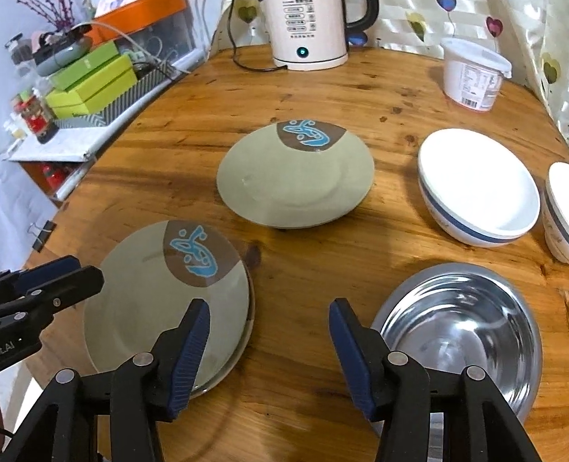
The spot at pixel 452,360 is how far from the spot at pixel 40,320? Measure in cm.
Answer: Around 25.3 centimetres, point to point.
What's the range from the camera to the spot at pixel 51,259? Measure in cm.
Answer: About 26.0 centimetres from the camera.
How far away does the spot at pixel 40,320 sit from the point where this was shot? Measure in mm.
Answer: Approximately 95 millimetres.
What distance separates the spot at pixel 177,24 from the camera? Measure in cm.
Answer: It's roughly 55.7 centimetres from the lens.
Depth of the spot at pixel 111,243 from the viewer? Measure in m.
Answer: The spot at pixel 111,243 sits about 0.259 metres away.
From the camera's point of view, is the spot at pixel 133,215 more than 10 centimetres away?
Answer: Yes.
